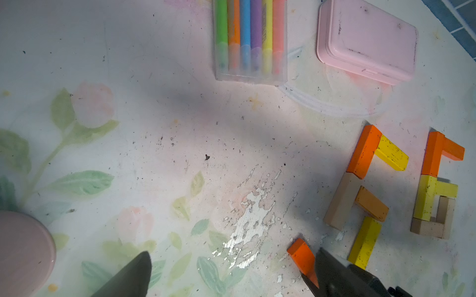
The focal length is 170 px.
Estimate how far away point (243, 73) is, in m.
0.213
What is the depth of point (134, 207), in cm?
19.2
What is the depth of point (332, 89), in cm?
27.3
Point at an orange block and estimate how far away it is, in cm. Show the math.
Pixel: (369, 140)
Endpoints: (355, 174), (375, 126)
Size in pixels = √((375 - 355)² + (174 - 126)²) = 52 px
Real size ≈ 8.9 cm
Depth = focal length · real size / size in pixels = 170 · 8.9 / 52 = 29.1 cm
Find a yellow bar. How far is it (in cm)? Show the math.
Pixel: (361, 252)
Endpoints: (356, 238), (373, 245)
Size in pixels = √((373 - 356)² + (245 - 238)²) = 18 px
Real size ≈ 3.4 cm
Depth = focal length · real size / size in pixels = 170 · 3.4 / 18 = 32.1 cm
